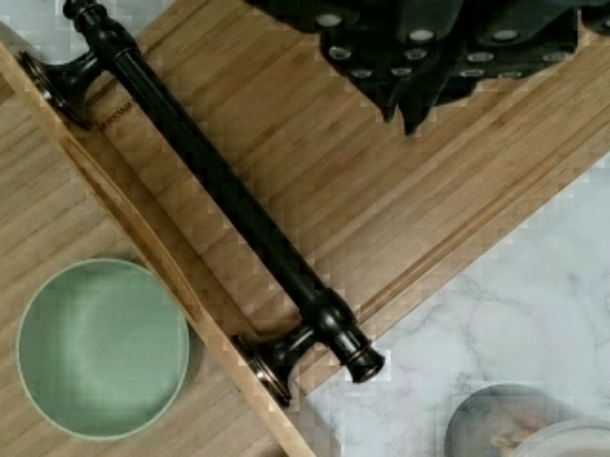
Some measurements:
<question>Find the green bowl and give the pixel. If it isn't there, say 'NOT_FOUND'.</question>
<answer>(101, 347)</answer>
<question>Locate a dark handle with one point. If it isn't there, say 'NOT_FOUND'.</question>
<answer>(225, 191)</answer>
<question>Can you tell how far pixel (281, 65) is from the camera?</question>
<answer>18 inches.</answer>
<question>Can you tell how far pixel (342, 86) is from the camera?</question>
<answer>17 inches.</answer>
